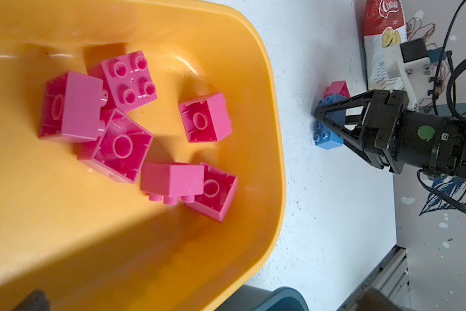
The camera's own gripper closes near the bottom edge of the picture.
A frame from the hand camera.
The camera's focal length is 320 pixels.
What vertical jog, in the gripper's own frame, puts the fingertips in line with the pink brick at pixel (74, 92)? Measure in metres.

Up: 0.028 m.

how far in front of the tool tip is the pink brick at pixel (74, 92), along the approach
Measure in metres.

0.087 m.

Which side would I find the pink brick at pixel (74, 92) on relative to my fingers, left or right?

Left.

